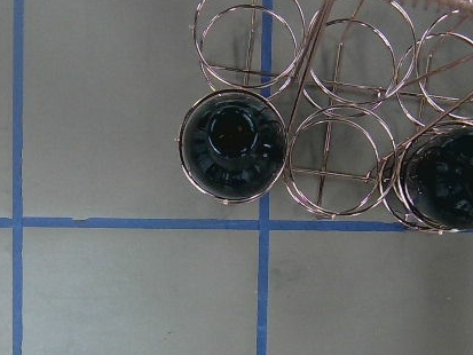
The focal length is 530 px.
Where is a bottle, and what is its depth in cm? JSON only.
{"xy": [233, 143], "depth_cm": 26.8}
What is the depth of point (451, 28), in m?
0.52
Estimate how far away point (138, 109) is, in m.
0.52
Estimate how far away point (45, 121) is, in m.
0.52
